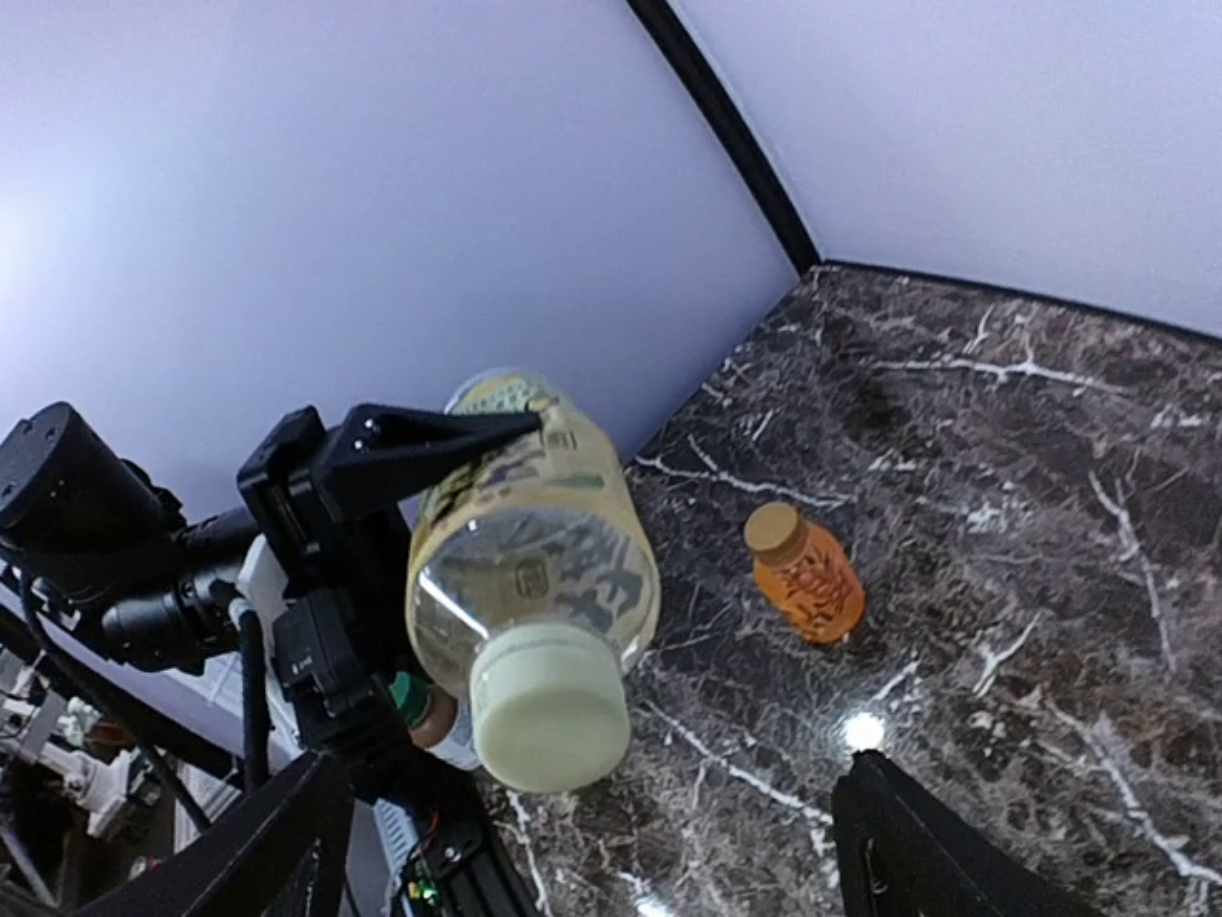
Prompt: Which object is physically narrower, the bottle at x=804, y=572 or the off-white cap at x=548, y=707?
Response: The off-white cap.

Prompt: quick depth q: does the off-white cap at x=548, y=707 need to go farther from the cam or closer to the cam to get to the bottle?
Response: Farther.

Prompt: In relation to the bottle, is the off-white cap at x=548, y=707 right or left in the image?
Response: Left.

